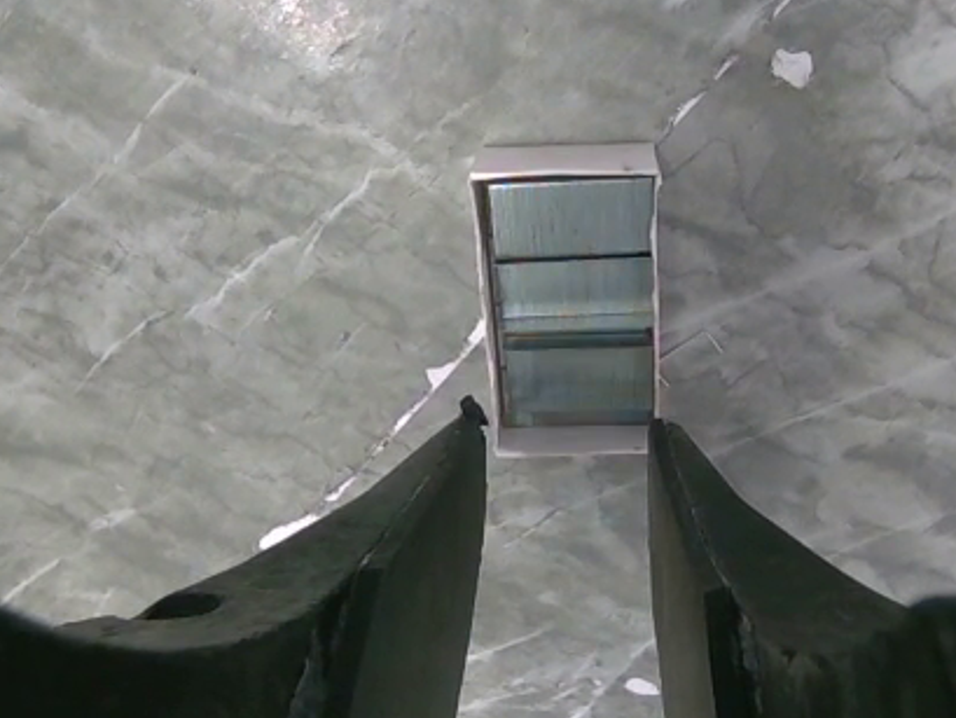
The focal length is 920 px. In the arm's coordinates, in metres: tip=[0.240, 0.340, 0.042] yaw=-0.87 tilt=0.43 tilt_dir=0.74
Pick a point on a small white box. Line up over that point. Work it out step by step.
Small white box: pixel (564, 213)
Going straight down, the gripper lands at: (566, 393)
Gap right in the image: about 0.000 m
Gap up in the image: about 0.034 m
Image right, in the arm's axes = (cos(yaw), sin(yaw)) = (cos(-0.87), sin(-0.87)) = (0.645, -0.764)
Image up, in the arm's axes = (-sin(yaw), cos(yaw)) = (0.764, 0.645)
Move = gap right * image right + gap up * image up = 0.000 * (0.645, -0.764) + 0.034 * (0.764, 0.645) = (0.026, 0.022) m
New position = tip + move = (0.240, 0.340) + (0.026, 0.022) = (0.266, 0.362) m
Length of the move = sqrt(0.026^2 + 0.022^2) = 0.034 m
Lined up before the move (within 0.02 m)? 0.034 >= 0.02, so no
